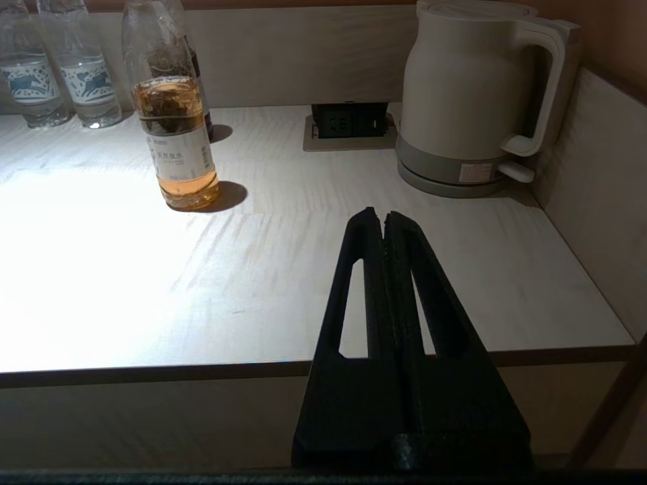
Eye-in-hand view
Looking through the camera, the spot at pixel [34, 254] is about 448 mm away.
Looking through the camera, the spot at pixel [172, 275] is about 413 mm away.
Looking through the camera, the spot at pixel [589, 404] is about 353 mm away.
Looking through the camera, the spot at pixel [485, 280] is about 384 mm away.
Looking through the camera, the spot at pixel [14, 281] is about 418 mm away.
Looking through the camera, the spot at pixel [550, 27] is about 365 mm away.
